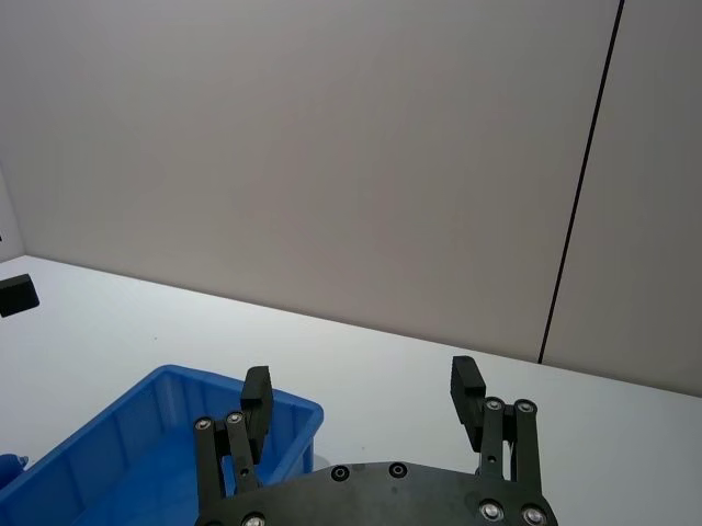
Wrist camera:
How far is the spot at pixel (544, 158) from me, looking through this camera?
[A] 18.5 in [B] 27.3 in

[A]

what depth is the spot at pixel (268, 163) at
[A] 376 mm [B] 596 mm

[B]

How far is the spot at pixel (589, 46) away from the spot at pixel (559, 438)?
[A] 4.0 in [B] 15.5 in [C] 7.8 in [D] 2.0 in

[B]

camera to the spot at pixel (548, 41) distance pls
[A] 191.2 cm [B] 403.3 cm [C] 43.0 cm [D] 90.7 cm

[C]

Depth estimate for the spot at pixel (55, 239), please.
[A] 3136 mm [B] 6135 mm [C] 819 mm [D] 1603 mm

[C]

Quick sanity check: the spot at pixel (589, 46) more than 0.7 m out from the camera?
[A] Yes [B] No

[B]

